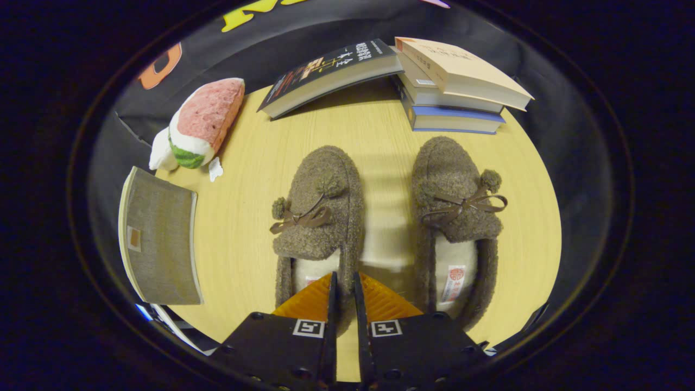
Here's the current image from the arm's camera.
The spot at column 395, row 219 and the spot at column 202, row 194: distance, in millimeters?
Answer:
About 356 mm apart.
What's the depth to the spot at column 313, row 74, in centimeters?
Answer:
Maybe 21.2 cm.
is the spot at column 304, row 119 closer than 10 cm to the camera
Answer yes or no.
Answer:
no
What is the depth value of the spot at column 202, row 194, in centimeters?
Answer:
25.3 cm or so.
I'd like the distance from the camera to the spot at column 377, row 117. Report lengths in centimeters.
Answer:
Looks like 24.3 cm.
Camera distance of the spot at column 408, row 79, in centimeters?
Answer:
I'd say 16.9 cm.
